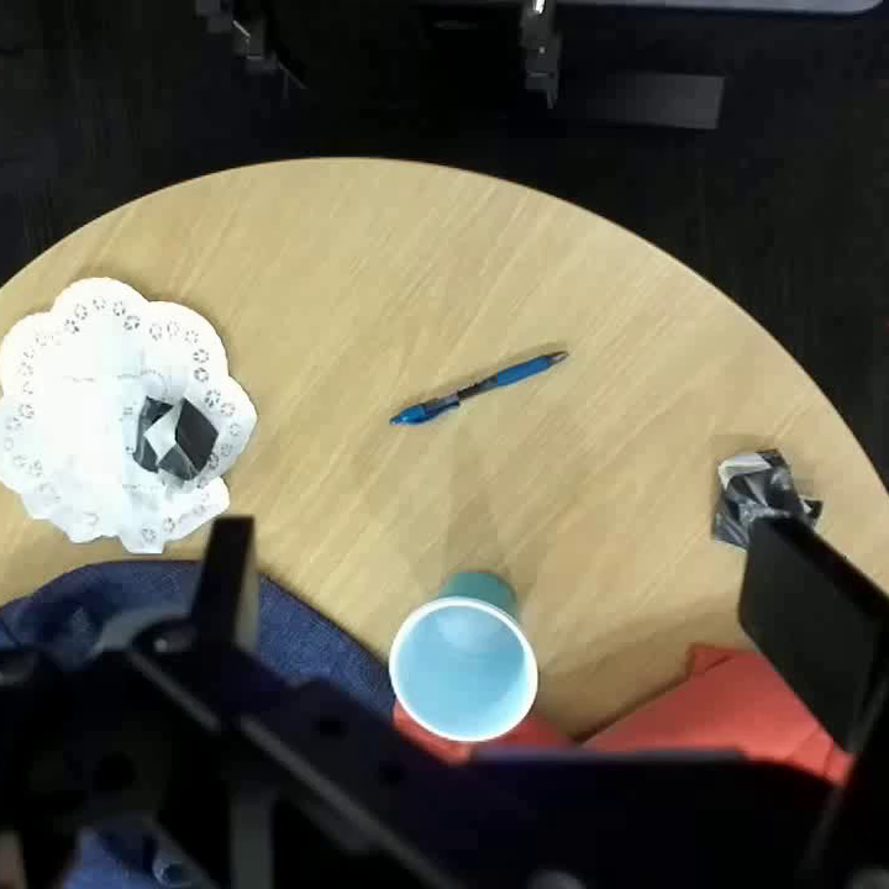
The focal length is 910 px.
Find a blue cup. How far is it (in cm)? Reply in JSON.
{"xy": [464, 668], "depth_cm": 67.6}
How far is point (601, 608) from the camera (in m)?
0.703
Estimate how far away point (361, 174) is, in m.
0.686
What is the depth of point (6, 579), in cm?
78.2
